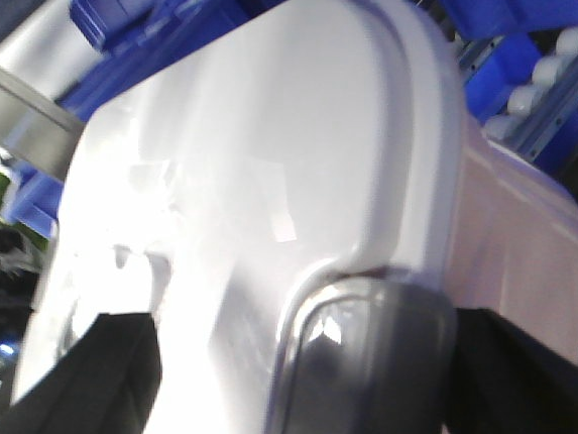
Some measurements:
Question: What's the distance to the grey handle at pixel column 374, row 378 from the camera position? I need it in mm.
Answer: 94 millimetres, roughly.

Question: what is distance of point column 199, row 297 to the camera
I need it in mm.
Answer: Estimated at 153 millimetres.

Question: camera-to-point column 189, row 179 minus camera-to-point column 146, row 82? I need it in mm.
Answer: Just about -73 millimetres.

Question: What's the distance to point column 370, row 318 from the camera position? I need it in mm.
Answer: About 97 millimetres.

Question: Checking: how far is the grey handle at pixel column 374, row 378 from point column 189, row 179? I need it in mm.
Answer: approx 105 millimetres

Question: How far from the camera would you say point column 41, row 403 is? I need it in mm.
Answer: Around 75 millimetres.

